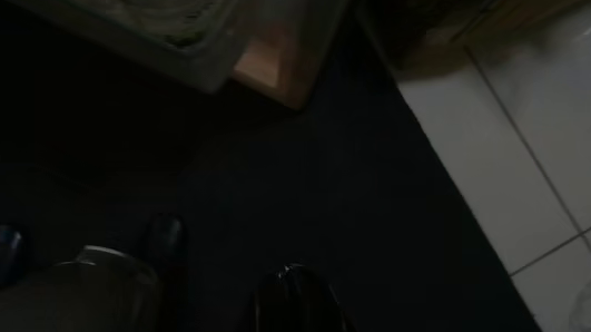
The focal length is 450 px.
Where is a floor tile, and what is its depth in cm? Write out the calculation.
Location: (506, 167)
Edges: (453, 179), (518, 139)
Size in the image = √((518 - 453)² + (179 - 139)²) = 76 px
Real size ≈ 11.3 cm
Depth = focal length · real size / size in the image = 450 · 11.3 / 76 = 66.9 cm
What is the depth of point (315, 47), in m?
0.37
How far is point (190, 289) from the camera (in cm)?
60.6
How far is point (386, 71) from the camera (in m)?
0.64
